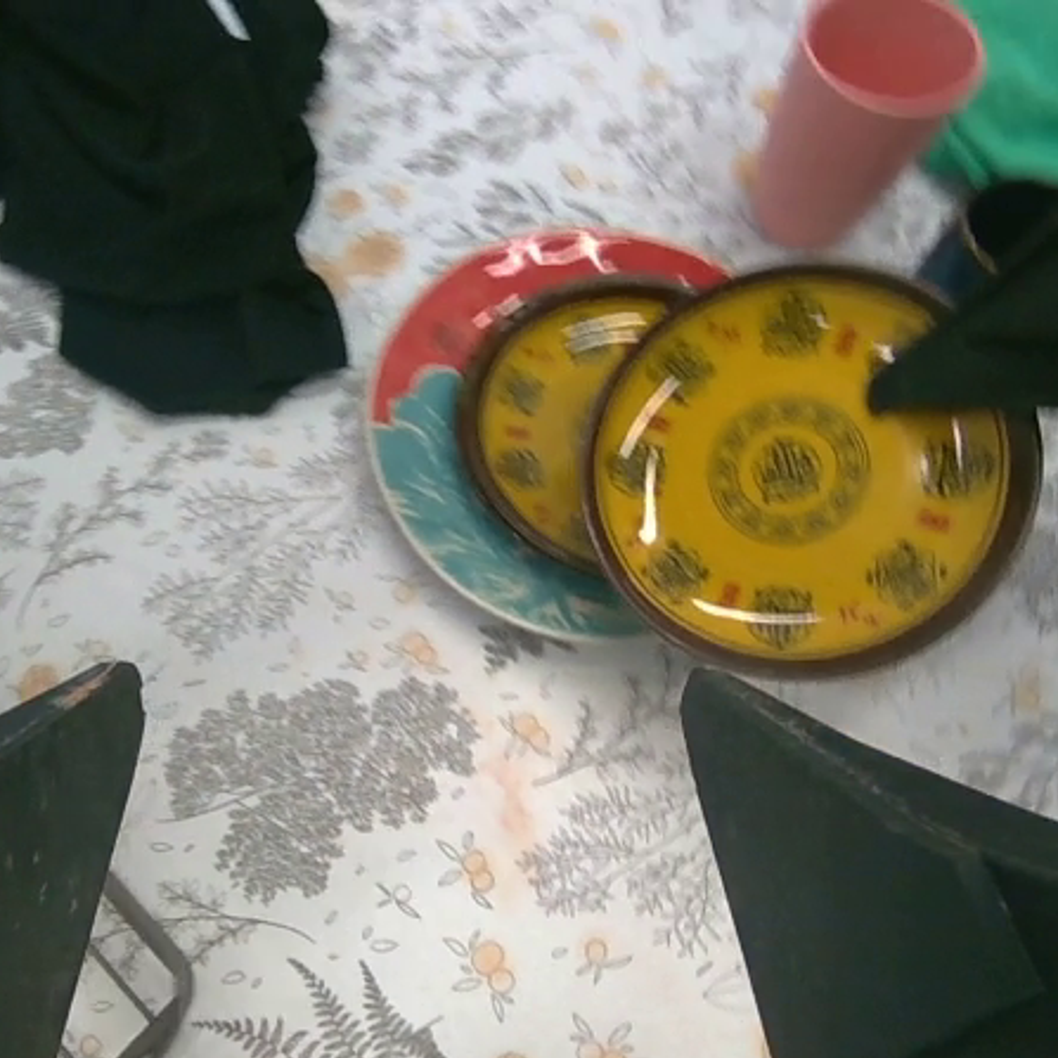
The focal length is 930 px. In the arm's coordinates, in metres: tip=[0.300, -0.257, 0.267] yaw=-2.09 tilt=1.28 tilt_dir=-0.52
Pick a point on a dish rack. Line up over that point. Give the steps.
Dish rack: pixel (136, 971)
Spot straight below the gripper: (407, 861)
Gap right in the picture ~ -0.106 m
Gap up in the picture ~ -0.043 m
Picture right, in the arm's axes = (cos(yaw), sin(yaw)) = (cos(-2.09), sin(-2.09)) = (-0.496, -0.868)
Picture up, in the arm's axes = (-sin(yaw), cos(yaw)) = (0.868, -0.496)
Move = gap right * picture right + gap up * picture up = -0.106 * (-0.496, -0.868) + (-0.043) * (0.868, -0.496) = (0.015, 0.113) m
New position = tip + move = (0.300, -0.257) + (0.015, 0.113) = (0.315, -0.144) m
Length of the move = sqrt(0.015**2 + 0.113**2) = 0.114 m
Lined up already (within 0.02 m)? 0.114 >= 0.02, so no
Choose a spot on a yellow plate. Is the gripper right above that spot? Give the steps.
Yellow plate: pixel (794, 531)
Spot straight below the gripper: (407, 861)
Gap right in the picture ~ 0.139 m
Gap up in the picture ~ 0.106 m
Picture right, in the arm's axes = (cos(yaw), sin(yaw)) = (cos(-2.09), sin(-2.09)) = (-0.496, -0.868)
Picture up, in the arm's axes = (-sin(yaw), cos(yaw)) = (0.868, -0.496)
Move = gap right * picture right + gap up * picture up = 0.139 * (-0.496, -0.868) + 0.106 * (0.868, -0.496) = (0.023, -0.173) m
New position = tip + move = (0.300, -0.257) + (0.023, -0.173) = (0.323, -0.430) m
Length of the move = sqrt(0.023**2 + (-0.173)**2) = 0.175 m
Lined up (within 0.02 m)? 0.175 >= 0.02, so no
